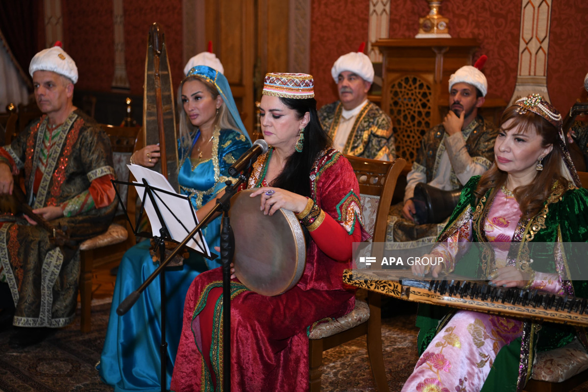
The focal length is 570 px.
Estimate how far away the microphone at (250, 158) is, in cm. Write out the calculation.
Edges: (265, 141), (231, 176)
Real span parallel to the image plane ≈ 16.5 cm
Span in the image = √((265 − 231)² + (176 − 141)²) = 49 px
Depth = focal length × real span ÷ span in the image = 570 × 16.5 ÷ 49 = 191.9 cm
